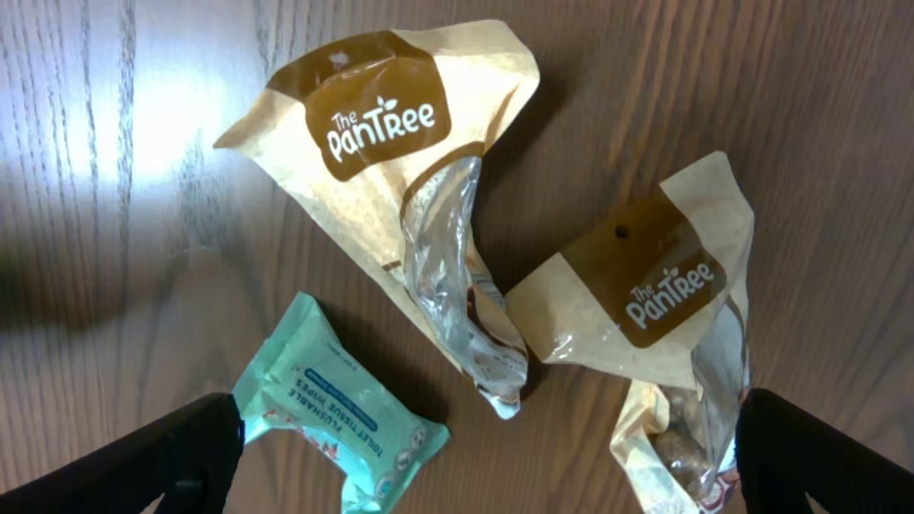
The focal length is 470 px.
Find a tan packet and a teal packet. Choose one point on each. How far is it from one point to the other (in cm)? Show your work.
Tan packet: at (376, 120), depth ~ 20.2 cm
Teal packet: at (306, 391), depth ~ 23.0 cm
Offset across the image ~ 13.3 cm
Depth offset = 23.0 - 20.2 = 2.8 cm
Distance = sqrt(offset across the image**2 + depth offset**2) = sqrt(13.3**2 + 2.8**2) = 13.6 cm
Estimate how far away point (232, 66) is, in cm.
22.6
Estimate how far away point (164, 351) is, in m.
0.27
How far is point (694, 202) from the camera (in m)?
0.26
